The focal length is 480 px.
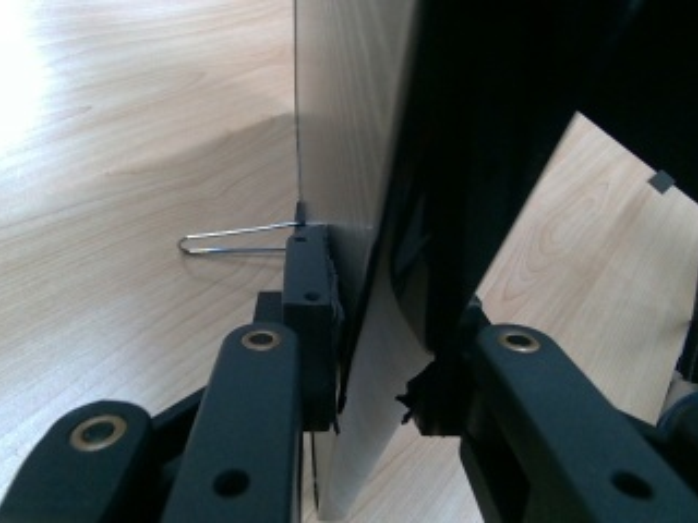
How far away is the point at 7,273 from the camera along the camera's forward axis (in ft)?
0.736

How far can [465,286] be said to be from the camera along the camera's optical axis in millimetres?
64

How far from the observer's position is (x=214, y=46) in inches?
15.52

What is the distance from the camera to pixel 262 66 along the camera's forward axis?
0.404 m

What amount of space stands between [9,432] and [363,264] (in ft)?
0.663

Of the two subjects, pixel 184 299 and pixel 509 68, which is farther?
pixel 184 299

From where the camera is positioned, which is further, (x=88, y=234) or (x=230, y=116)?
(x=230, y=116)

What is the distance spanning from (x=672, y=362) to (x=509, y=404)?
400 millimetres

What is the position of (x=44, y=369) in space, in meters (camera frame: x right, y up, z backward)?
(-0.141, -0.050, -0.208)

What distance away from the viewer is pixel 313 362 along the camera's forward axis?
3.28 inches

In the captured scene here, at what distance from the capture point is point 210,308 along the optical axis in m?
0.258

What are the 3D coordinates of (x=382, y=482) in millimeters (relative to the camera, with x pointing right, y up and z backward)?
(17, -113, -242)

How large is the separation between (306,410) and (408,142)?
2.04 inches

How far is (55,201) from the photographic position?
25.7 centimetres

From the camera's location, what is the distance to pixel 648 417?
344mm

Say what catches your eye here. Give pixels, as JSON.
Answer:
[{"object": "board", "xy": [341, 140]}]

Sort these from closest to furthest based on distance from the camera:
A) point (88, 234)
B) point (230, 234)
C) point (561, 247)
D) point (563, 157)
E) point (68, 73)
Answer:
1. point (88, 234)
2. point (230, 234)
3. point (68, 73)
4. point (561, 247)
5. point (563, 157)

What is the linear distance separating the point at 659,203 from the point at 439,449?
419 millimetres
